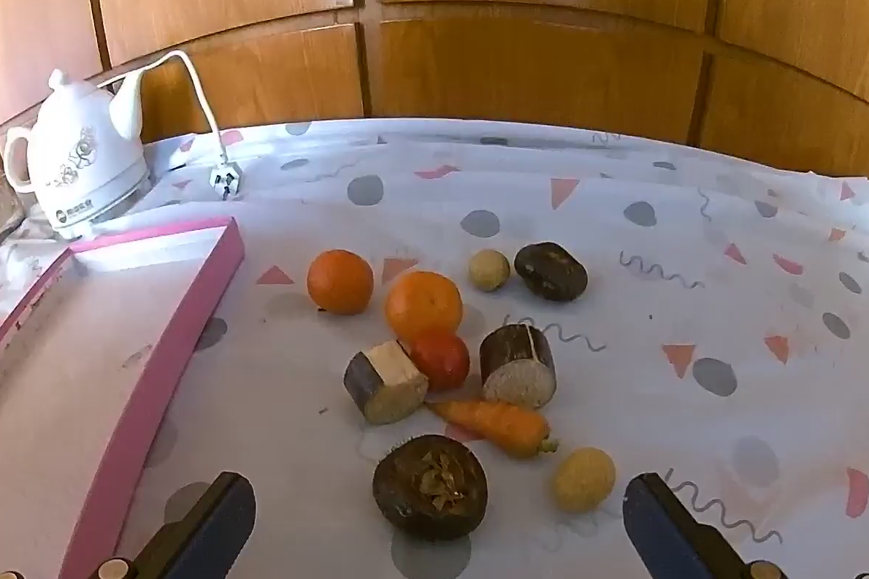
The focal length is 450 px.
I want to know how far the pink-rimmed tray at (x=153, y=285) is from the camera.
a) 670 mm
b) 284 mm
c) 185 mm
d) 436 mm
b
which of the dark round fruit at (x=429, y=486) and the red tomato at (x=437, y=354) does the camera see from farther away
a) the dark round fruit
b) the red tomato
b
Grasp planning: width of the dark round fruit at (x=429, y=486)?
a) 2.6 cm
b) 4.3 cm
b
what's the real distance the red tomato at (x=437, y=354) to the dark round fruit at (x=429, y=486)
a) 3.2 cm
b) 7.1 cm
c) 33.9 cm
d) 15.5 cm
b
